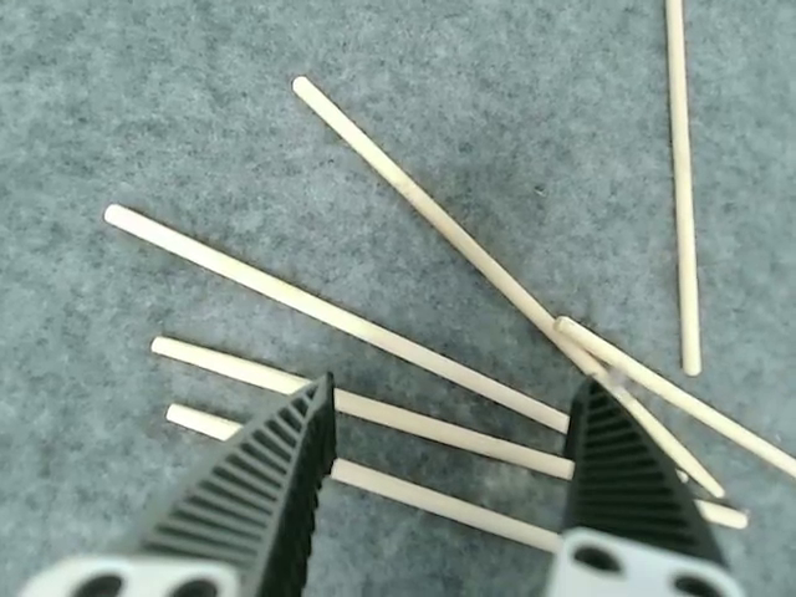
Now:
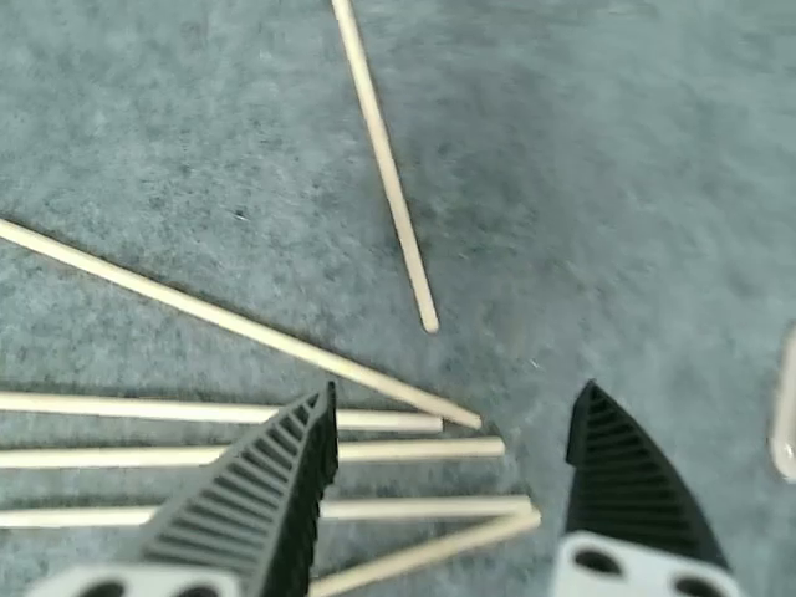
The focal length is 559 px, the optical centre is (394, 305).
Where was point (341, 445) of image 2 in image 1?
hidden
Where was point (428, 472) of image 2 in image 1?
hidden
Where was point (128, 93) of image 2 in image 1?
[473, 42]
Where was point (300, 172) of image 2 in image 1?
[602, 175]
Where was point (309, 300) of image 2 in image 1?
[577, 298]
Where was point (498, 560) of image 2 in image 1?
out of view
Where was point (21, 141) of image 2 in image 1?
[360, 37]
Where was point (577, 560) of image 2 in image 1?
on the gripper
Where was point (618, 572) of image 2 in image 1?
on the gripper
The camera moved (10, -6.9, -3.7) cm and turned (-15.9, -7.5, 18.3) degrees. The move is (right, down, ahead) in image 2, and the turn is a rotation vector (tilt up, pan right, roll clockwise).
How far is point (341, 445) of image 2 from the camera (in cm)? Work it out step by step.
Match in image 1: hidden, so can't triangulate
Estimated depth ≈ 20.4 cm
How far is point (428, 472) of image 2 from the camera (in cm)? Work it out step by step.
Match in image 1: hidden, so can't triangulate
Estimated depth ≈ 21.0 cm
